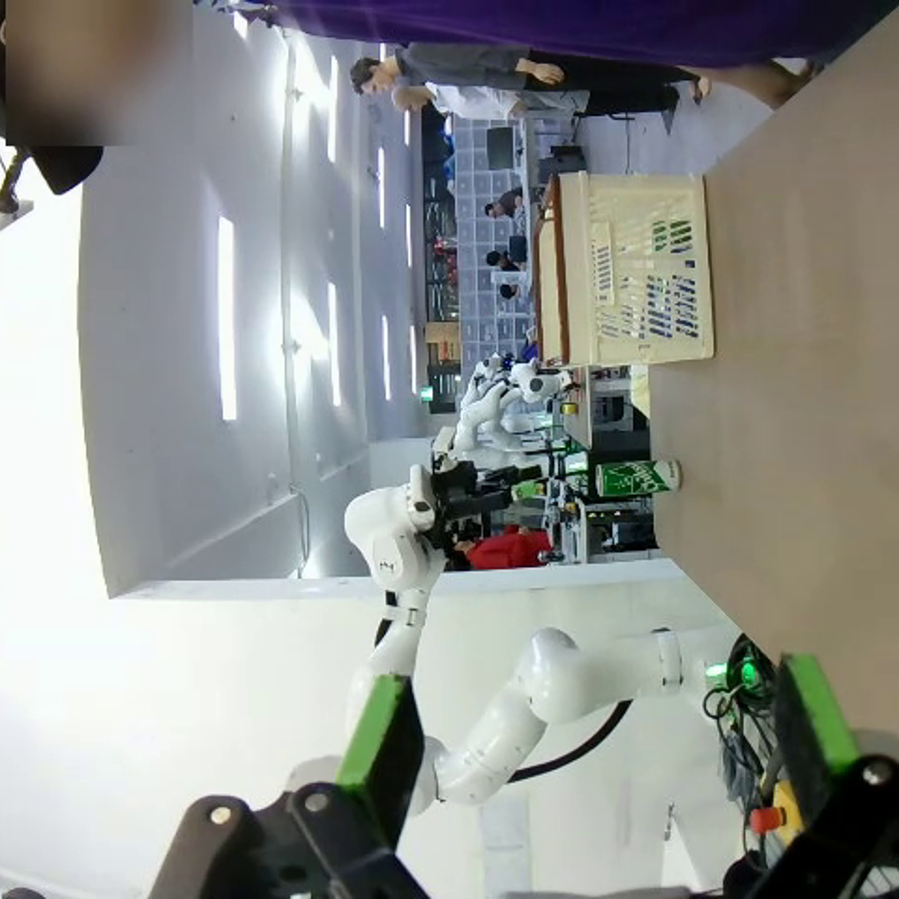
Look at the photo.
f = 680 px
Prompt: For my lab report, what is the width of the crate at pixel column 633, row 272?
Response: approx. 7.4 inches

